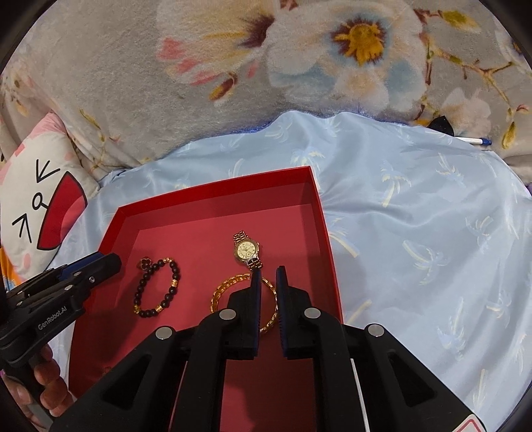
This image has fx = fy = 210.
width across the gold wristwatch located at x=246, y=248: 2 centimeters
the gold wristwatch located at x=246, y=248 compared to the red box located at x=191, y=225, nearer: the gold wristwatch
